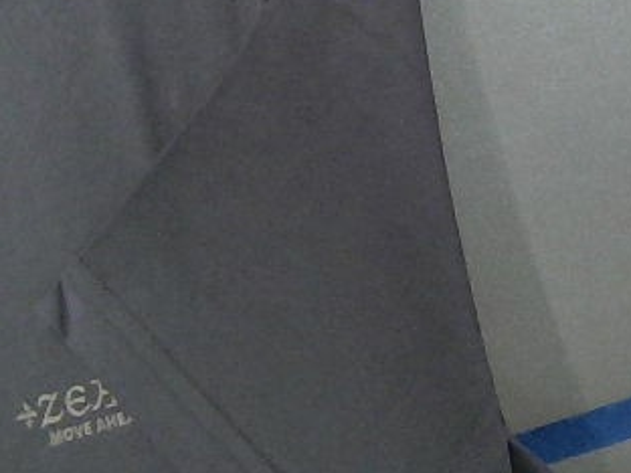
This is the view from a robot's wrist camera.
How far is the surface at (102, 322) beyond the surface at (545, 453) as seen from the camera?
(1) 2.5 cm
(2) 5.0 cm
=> 2
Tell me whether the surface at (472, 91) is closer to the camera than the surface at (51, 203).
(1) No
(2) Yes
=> 2
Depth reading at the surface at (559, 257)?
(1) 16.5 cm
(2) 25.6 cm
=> 2
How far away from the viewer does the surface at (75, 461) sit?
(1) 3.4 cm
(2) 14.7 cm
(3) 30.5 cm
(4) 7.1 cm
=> 3
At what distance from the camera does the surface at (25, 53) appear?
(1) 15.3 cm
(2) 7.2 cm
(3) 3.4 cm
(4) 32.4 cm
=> 4
